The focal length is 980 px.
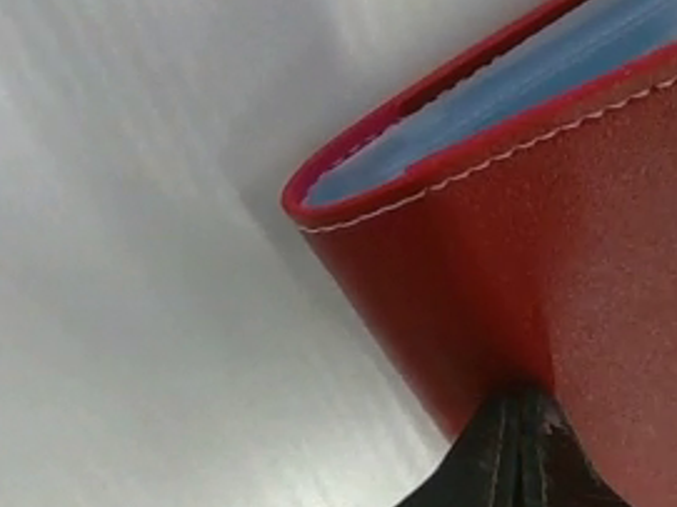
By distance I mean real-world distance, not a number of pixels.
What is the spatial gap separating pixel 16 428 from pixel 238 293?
3.5cm

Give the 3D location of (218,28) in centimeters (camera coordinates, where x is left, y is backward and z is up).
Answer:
(1.5, -12.9, 2.8)

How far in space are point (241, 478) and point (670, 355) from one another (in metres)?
0.07

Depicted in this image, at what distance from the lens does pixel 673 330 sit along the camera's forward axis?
0.13 m

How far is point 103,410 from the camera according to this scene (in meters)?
0.14

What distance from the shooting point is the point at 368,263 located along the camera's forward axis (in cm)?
12.8

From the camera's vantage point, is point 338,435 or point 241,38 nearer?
point 241,38

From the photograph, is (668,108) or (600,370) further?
(600,370)

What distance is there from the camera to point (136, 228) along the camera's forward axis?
0.444 ft

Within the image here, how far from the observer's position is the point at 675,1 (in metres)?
0.13

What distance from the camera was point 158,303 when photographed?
14.1 centimetres

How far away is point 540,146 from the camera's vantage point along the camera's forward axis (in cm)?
11.9

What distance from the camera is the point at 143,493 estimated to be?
15.1 centimetres

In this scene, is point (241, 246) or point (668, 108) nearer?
point (668, 108)

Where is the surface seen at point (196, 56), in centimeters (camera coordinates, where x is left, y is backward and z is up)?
(1.7, -12.9, 2.5)

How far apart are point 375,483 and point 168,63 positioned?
0.255 ft

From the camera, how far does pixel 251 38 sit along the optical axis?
13.0 cm

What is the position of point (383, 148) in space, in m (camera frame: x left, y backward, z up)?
(-0.006, -0.136, 0.014)

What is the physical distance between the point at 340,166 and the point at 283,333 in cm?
2.8

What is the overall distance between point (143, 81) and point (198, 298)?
0.03 metres

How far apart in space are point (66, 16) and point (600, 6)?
0.234 ft

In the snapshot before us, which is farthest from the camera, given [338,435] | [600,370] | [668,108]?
[338,435]

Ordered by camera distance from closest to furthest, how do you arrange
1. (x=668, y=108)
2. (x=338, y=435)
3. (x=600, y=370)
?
1. (x=668, y=108)
2. (x=600, y=370)
3. (x=338, y=435)
